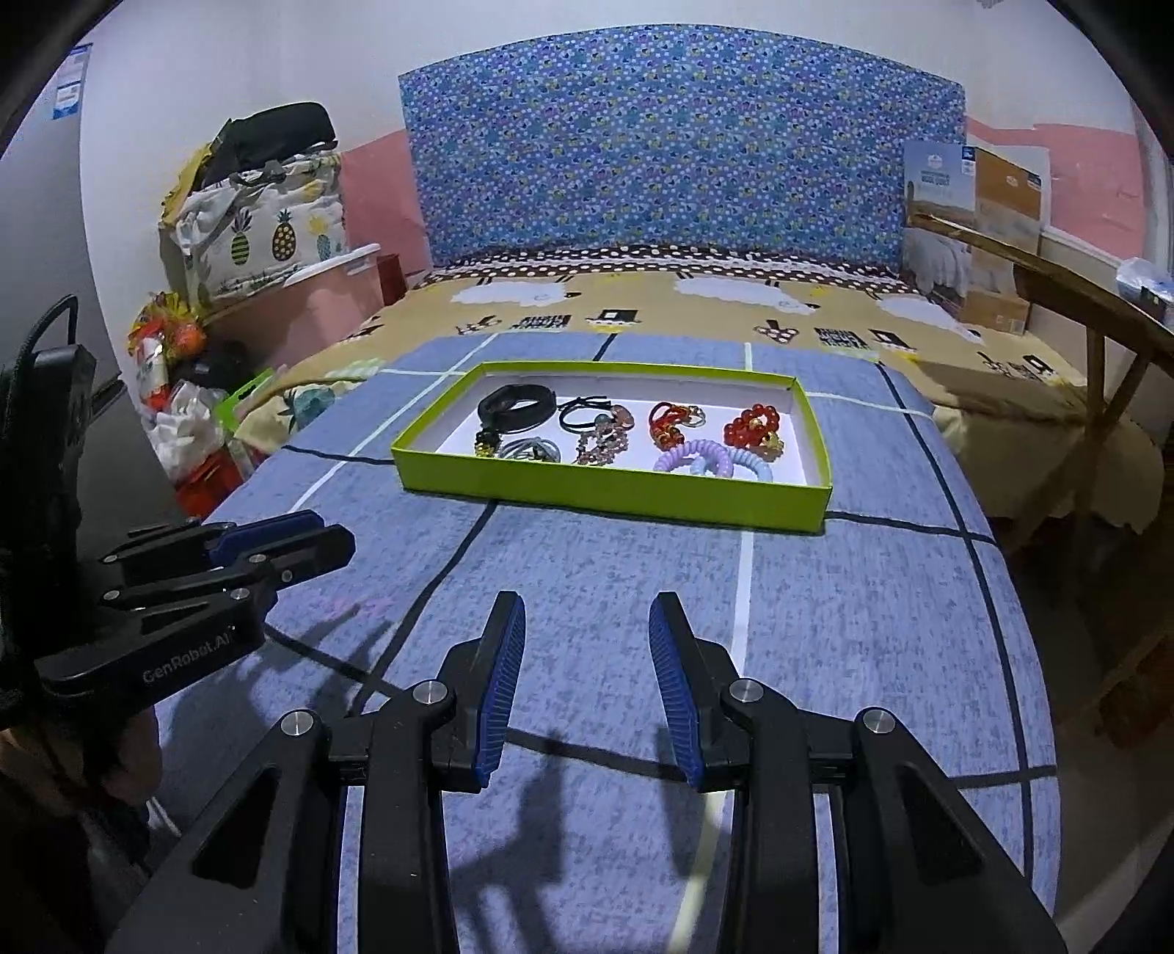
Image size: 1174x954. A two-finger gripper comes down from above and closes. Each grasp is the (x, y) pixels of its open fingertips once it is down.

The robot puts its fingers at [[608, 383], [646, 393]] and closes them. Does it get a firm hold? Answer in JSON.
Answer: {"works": false, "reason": "too_narrow"}

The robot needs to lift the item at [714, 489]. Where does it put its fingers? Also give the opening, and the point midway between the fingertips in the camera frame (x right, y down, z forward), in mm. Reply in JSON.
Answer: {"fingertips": [[783, 442], [826, 445]], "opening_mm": 34, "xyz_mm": [157, -35, 292]}

